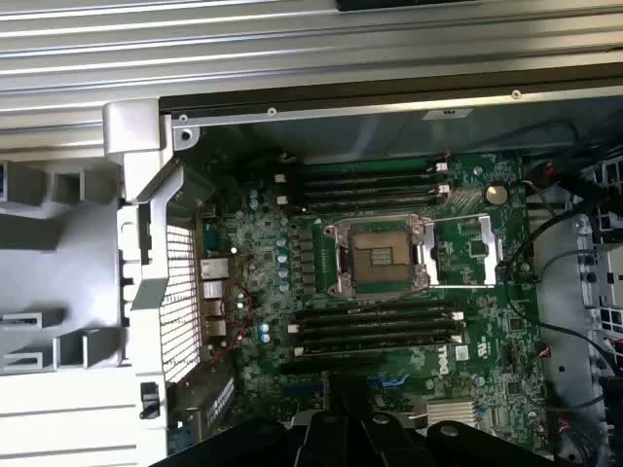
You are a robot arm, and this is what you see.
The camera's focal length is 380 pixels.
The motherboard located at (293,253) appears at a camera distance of 14.2 inches.
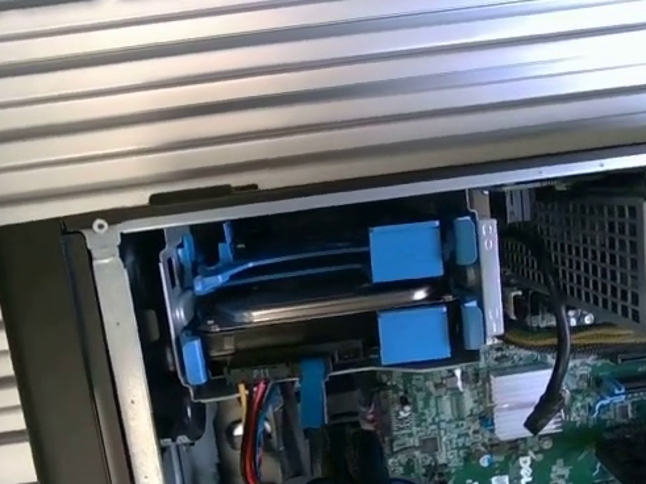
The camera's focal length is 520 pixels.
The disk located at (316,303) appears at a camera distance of 7.9 inches.
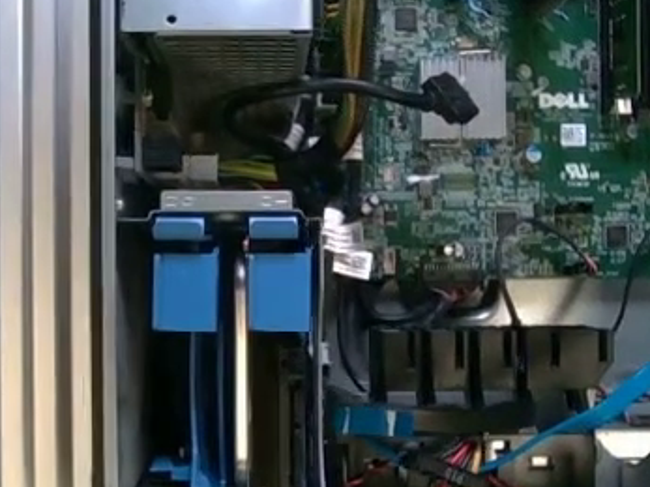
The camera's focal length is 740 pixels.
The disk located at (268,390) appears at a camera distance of 10.0 inches.
